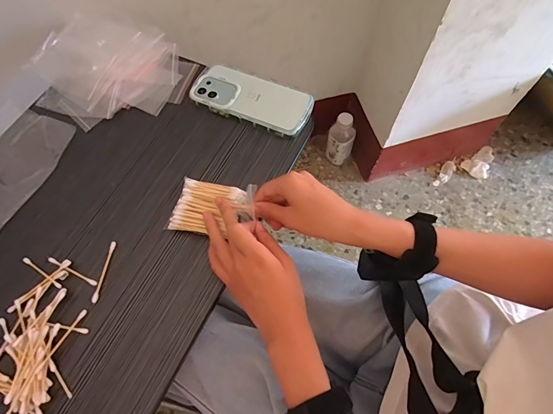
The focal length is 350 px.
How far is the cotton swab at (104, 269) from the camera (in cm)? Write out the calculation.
Edge pixels: (114, 241), (93, 303)
Actual span across the line of sight ≈ 7.6 cm
Span in the image = √((114 - 93)² + (303 - 241)²) = 65 px
Distance from the camera = focal length × actual span / span in the image = 350 × 7.6 / 65 = 40.9 cm
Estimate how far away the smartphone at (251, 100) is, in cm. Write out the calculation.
Edge pixels: (195, 80), (308, 119)
Actual span across the line of sight ≈ 17.1 cm
Span in the image = √((308 - 195)² + (119 - 80)²) = 120 px
Distance from the camera = focal length × actual span / span in the image = 350 × 17.1 / 120 = 49.9 cm
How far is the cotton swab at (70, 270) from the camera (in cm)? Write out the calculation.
Edge pixels: (47, 258), (96, 285)
Actual span across the line of sight ≈ 6.4 cm
Span in the image = √((96 - 47)² + (285 - 258)²) = 56 px
Distance from the camera = focal length × actual span / span in the image = 350 × 6.4 / 56 = 40.0 cm
